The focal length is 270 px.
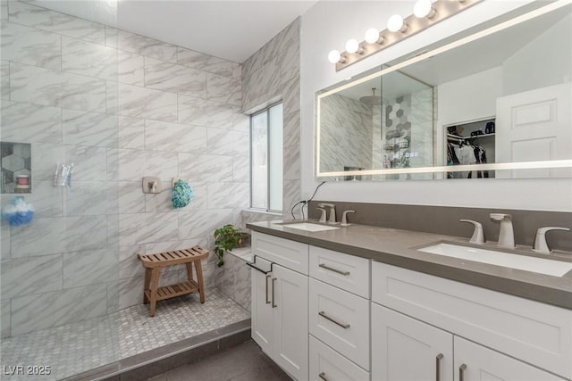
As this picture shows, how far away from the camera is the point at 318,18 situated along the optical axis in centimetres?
210

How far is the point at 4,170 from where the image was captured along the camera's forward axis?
1.45m

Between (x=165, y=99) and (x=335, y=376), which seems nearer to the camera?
(x=335, y=376)

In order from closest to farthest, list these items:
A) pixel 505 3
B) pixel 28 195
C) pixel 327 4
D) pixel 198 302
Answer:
pixel 505 3 < pixel 28 195 < pixel 327 4 < pixel 198 302

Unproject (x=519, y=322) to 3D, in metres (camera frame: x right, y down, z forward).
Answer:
(0.60, 0.34, 0.68)

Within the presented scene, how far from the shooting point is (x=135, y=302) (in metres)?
2.55

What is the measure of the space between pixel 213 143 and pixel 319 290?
7.28ft

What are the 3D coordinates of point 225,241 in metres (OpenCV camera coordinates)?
(-0.64, 0.54, 2.85)

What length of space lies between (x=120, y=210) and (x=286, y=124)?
1.74 meters

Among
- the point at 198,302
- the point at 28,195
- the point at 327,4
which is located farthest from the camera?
the point at 198,302

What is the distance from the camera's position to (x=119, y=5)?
2.15m

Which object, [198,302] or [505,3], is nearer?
[505,3]

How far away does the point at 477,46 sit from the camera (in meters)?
1.25

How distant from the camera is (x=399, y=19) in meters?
1.49

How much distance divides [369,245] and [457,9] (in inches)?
48.2

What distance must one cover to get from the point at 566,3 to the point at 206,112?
2750mm

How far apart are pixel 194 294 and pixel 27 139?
194 centimetres

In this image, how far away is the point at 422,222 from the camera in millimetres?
1427

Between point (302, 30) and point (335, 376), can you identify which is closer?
point (335, 376)

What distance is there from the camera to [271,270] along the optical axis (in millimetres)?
1649

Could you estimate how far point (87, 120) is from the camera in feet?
5.90

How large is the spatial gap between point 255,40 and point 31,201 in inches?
88.7

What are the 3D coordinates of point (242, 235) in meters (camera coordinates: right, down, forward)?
(-0.49, 0.50, 3.00)
